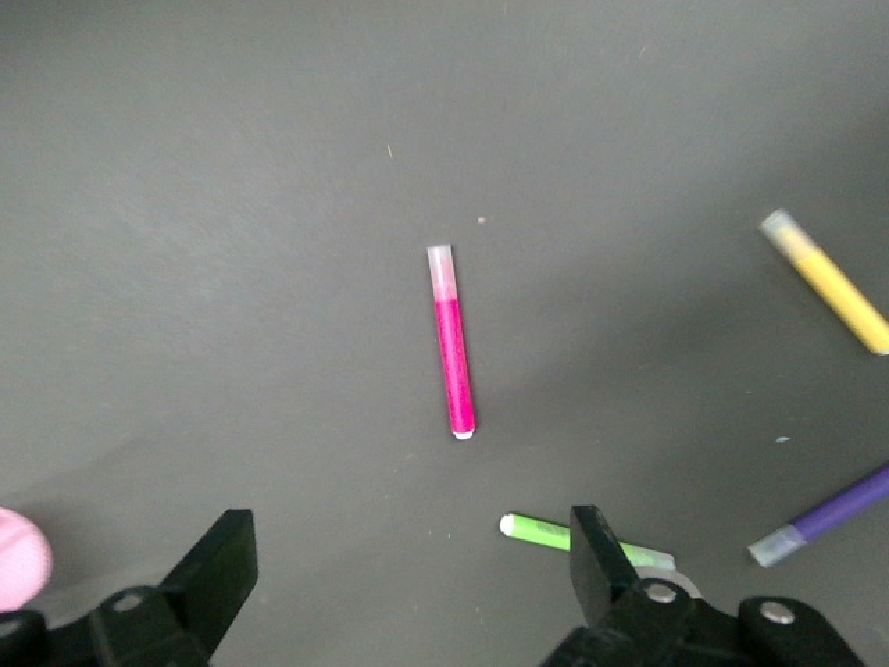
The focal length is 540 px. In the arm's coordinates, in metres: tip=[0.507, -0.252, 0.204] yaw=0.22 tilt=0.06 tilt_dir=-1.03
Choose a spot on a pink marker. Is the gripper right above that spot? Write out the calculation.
Pink marker: pixel (454, 367)
Spot straight below the gripper: (428, 385)
Gap right in the image ~ 0.019 m
Gap up in the image ~ 0.014 m
Image right, in the arm's axes = (cos(yaw), sin(yaw)) = (cos(0.22), sin(0.22)) = (0.976, 0.218)
Image up, in the arm's axes = (-sin(yaw), cos(yaw)) = (-0.218, 0.976)
Move = gap right * image right + gap up * image up = 0.019 * (0.976, 0.218) + 0.014 * (-0.218, 0.976) = (0.015, 0.018) m
Goal = tip + move = (0.507, -0.252) + (0.015, 0.018) = (0.522, -0.234) m
Distance to move = sqrt(0.015**2 + 0.018**2) = 0.023 m
Lined up (within 0.02 m)? 0.023 >= 0.02, so no
